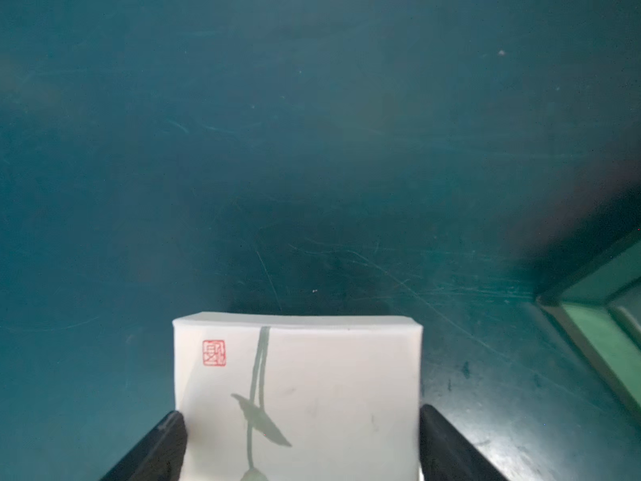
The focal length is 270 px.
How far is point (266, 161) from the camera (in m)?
0.13
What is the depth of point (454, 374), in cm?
11.6
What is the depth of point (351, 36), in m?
0.12
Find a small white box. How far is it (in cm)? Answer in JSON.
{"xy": [336, 375], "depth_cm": 8.3}
